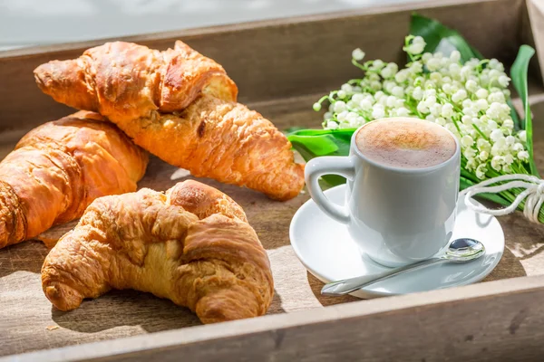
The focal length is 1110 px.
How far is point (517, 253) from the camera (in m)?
0.631
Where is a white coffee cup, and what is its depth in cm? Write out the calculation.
Position in the image: (391, 204)
Endpoints: (306, 176), (454, 222)
Size in pixels = √((454 − 306)² + (222 − 176)²) = 155 px
Actual size ≈ 8.1 cm
Distance from the camera = focal length × actual size ÷ size in pixels = 1110 × 8.1 ÷ 155 = 58.0 cm
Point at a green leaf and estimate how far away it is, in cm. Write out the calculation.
Position in the image: (524, 95)
Endpoints: (520, 46), (532, 174)
Size in pixels = √((532 − 520)² + (174 − 46)²) = 129 px
Actual size ≈ 8.5 cm
Distance from the camera = focal length × actual size ÷ size in pixels = 1110 × 8.5 ÷ 129 = 73.1 cm
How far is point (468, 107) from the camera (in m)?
0.688
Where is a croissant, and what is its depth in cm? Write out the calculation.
Position in the image: (178, 113)
Endpoints: (43, 64), (303, 175)
Size in pixels = √((303 − 43)² + (175 − 64)²) = 283 px
Actual size ≈ 17.1 cm
Distance from the camera = focal length × actual size ÷ size in pixels = 1110 × 17.1 ÷ 283 = 67.1 cm
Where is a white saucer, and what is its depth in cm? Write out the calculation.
Position in the image: (351, 262)
Endpoints: (291, 244), (500, 259)
Size in pixels = √((500 − 291)² + (259 − 244)²) = 210 px
Actual size ≈ 11.4 cm
Distance from the camera = focal length × actual size ÷ size in pixels = 1110 × 11.4 ÷ 210 = 60.3 cm
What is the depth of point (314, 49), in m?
0.786
